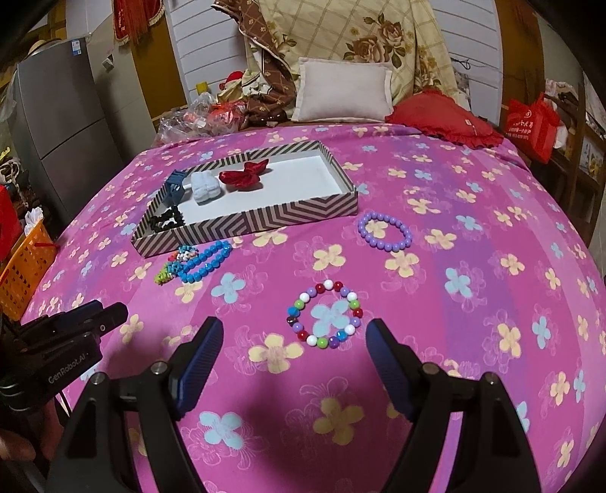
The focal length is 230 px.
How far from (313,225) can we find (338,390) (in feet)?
0.662

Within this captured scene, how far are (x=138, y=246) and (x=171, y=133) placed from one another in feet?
2.493

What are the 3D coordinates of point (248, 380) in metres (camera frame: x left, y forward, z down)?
(0.037, 0.174, 0.102)

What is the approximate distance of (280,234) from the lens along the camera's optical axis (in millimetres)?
294

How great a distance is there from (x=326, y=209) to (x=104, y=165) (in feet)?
5.068

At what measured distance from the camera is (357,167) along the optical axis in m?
0.398

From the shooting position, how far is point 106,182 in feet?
3.532

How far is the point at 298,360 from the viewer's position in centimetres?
18.2

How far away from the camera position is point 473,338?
15.9cm

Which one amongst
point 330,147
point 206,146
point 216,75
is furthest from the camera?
point 216,75

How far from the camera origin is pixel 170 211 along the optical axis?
0.360 meters

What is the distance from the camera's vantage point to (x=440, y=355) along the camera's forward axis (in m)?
0.158

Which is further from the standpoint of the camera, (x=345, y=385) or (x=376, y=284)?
(x=376, y=284)

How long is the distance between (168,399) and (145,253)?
304 mm

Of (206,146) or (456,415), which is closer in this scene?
(456,415)

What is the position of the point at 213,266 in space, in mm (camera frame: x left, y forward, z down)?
(94, 267, 8)

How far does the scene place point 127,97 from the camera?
1.047 metres

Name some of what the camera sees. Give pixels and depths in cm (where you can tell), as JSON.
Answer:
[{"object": "red bag", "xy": [530, 123]}, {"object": "red cushion", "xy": [443, 117], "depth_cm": 50.0}, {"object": "purple bracelet", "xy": [384, 232]}, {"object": "blue bead bracelet", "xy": [206, 261]}, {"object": "striped tray", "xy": [303, 212], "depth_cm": 28.6}, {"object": "multicolour bracelet", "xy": [325, 319]}]
